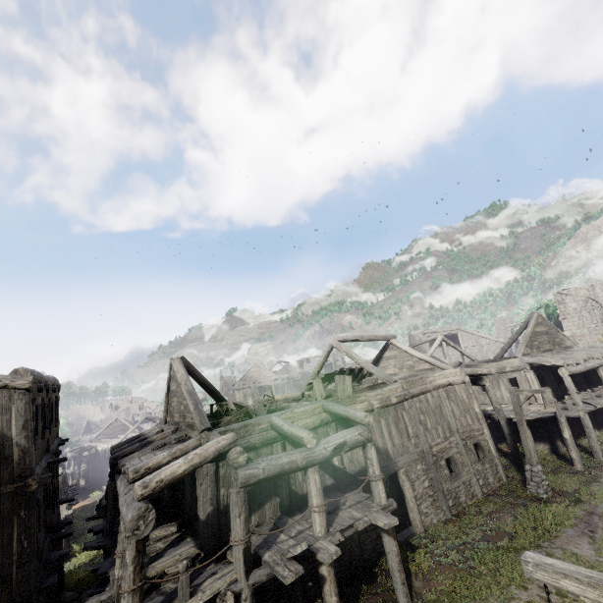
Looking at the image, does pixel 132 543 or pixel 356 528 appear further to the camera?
pixel 356 528

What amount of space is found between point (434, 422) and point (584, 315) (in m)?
31.1

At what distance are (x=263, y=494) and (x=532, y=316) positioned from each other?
23883 mm

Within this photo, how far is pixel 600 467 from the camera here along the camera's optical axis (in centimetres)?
1622

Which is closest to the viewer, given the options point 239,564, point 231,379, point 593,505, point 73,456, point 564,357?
point 239,564

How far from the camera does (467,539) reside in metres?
11.6

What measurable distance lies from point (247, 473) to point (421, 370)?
47.0ft

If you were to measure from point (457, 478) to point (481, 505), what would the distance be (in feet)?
4.42

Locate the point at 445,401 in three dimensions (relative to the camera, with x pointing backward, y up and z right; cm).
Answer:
(-1584, -512, 732)

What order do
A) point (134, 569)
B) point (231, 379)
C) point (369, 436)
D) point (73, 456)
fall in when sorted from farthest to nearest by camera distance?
1. point (231, 379)
2. point (73, 456)
3. point (369, 436)
4. point (134, 569)

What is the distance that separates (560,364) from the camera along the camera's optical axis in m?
19.2

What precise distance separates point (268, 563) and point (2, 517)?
6.73m

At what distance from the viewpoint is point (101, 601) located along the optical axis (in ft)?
25.7

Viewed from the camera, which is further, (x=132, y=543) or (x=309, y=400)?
(x=309, y=400)

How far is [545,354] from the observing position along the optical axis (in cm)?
2243

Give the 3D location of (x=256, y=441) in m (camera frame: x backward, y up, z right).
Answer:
(-10.66, -4.77, -1.49)

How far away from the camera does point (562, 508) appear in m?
12.7

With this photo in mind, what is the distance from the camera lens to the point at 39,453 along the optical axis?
10255 mm

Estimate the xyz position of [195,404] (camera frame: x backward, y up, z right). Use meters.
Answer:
(-11.66, -3.83, -3.87)

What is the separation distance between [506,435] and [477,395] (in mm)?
6547

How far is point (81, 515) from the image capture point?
108ft

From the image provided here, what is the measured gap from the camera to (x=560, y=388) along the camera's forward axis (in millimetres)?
21728
